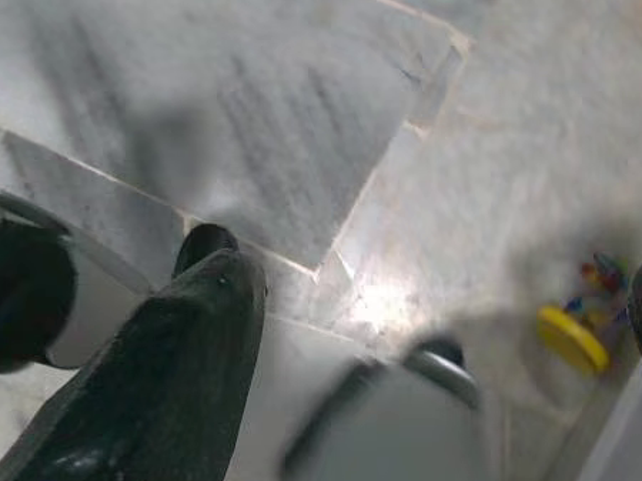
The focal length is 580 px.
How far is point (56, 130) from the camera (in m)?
0.675
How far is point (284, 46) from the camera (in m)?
0.659
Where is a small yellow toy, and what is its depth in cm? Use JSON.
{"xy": [577, 330], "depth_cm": 55.7}
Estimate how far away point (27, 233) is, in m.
0.314
